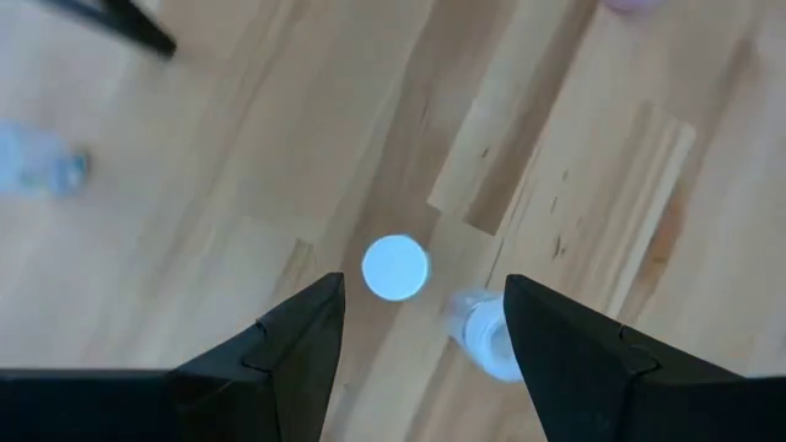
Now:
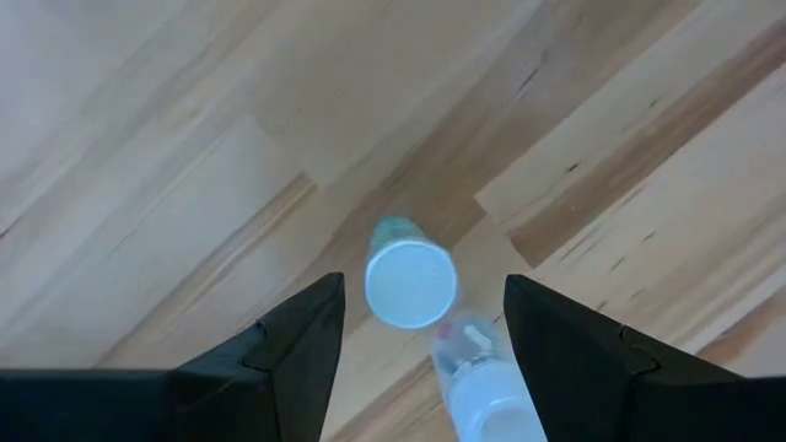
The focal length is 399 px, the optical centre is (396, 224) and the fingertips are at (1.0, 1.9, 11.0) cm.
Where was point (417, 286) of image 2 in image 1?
[404, 268]
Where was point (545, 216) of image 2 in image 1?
[484, 194]
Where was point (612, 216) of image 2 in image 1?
[531, 173]
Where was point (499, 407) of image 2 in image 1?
[495, 326]
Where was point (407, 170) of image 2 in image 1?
[371, 204]
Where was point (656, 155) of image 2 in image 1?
[538, 119]
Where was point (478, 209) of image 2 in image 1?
[434, 209]
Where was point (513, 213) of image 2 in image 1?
[460, 201]
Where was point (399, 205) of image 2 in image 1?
[377, 231]
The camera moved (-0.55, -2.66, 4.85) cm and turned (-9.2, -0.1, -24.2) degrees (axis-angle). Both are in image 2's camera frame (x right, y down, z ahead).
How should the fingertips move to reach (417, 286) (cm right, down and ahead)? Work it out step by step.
Same point in image 1: (404, 268)
Lens distortion: small
With the camera's turn undone = (404, 268) rotated by (9.2, 0.1, 24.2) degrees = (399, 205)
Shift in y = 205 − 286 = -81 px
Pixels from centre = 205 − 224 = -19 px
Depth = (focal length × move down − pixels from centre × move ahead) / shift = (399 × (-2.66) − (-19) × 4.85) / (-81) = (-1061.34 − (-92.15)) / (-81) = -969.19 / (-81) = 12.0 cm
Right of the camera = (x − centre x) × depth / focal length = (417 − 396) × 12.0 / 399 = 0.6 cm
Down from the camera = (y − centre y) × depth / focal length = (286 − 224) × 12.0 / 399 = 1.9 cm
Offset = (right, down, depth) − fingertips = (0.6, 1.9, 12.0) − (1.0, 1.9, 11.0) = (-0.4, 0.0, 1.0) cm
Between the fingers? maybe
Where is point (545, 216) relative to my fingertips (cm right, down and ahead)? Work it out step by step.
Same point in image 1: (484, 194)
Lens distortion: small
With the camera's turn undone = (484, 194) rotated by (9.2, 0.1, 24.2) degrees = (504, 170)
Shift in y = 170 − 216 = -46 px
Pixels from centre = 170 − 224 = -54 px
Depth = (focal length × move down − pixels from centre × move ahead) / shift = (399 × (-2.66) − (-54) × 4.85) / (-46) = (-1061.34 − (-261.9)) / (-46) = -799.44 / (-46) = 17.4 cm
Right of the camera = (x − centre x) × depth / focal length = (545 − 396) × 17.4 / 399 = 6.5 cm
Down from the camera = (y − centre y) × depth / focal length = (216 − 224) × 17.4 / 399 = -0.3 cm
Offset = (right, down, depth) − fingertips = (6.5, -0.3, 17.4) − (1.0, 1.9, 11.0) = (5.5, -2.2, 6.4) cm
Between the fingers? no
